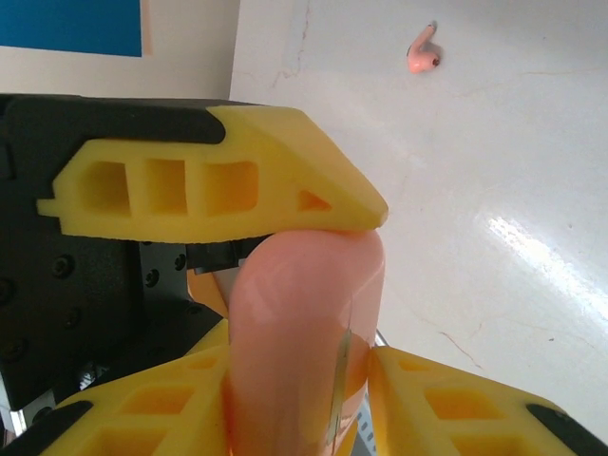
Please report the distance between the lens and the point at (211, 62). (Unit: millimeters) Digits only.
Answer:
642
Please report the distance between the lens and the point at (224, 146). (Unit: millimeters) Digits only.
Answer:
65
Please report the distance between the lens and the point at (261, 322). (Unit: millimeters) Digits only.
Answer:
63
Please report the distance between the lens and the point at (283, 228). (Unit: millimeters) Digits only.
Answer:
69
Please report the distance between the lens and the point at (542, 362). (Unit: millimeters) Digits only.
Answer:
228
Please report the distance between the lens and the point at (517, 379). (Unit: millimeters) Digits only.
Answer:
244
Please compute the straight-line distance between the point at (542, 362) and the point at (261, 322). (Unit: millimeters) Digits only.
Answer:
237
